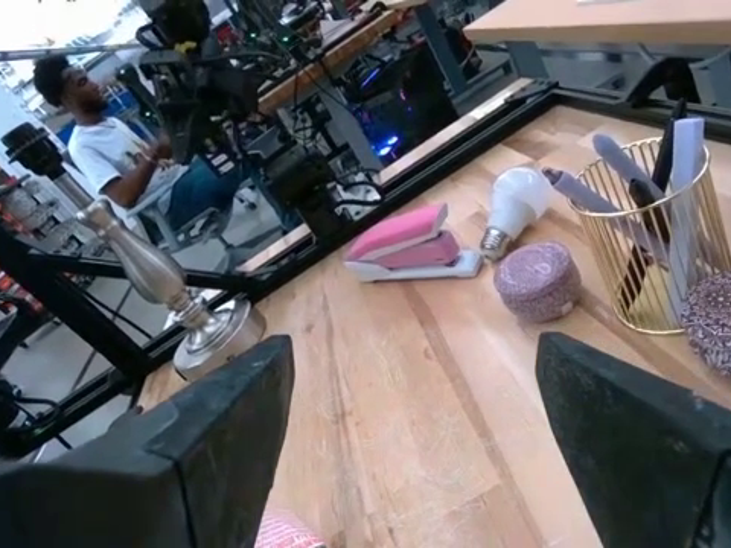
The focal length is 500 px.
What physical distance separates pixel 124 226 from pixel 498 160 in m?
0.47

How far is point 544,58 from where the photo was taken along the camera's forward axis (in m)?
2.02

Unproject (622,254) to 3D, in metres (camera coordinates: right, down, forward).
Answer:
(0.159, -0.012, 0.300)

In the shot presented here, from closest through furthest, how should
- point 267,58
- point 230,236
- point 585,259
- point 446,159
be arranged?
point 585,259, point 446,159, point 267,58, point 230,236

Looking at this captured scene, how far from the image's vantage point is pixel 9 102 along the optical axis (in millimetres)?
4428

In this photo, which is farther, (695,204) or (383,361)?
(383,361)

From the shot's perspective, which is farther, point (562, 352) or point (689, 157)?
point (689, 157)

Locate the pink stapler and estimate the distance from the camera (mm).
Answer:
(407, 248), 499 mm

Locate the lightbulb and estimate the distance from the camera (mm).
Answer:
(517, 198), 460 mm

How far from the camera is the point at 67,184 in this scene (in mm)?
534

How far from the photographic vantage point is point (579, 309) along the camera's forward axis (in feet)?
1.22

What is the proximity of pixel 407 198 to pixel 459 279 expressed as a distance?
0.24 meters

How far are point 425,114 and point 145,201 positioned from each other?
1.46 meters

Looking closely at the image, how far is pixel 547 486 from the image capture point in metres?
0.29

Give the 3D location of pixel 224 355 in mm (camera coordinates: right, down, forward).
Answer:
(-172, 99, 607)

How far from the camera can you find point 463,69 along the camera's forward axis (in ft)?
10.23

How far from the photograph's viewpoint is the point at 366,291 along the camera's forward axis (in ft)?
1.89

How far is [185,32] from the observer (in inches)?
24.25

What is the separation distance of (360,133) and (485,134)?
1.56 m
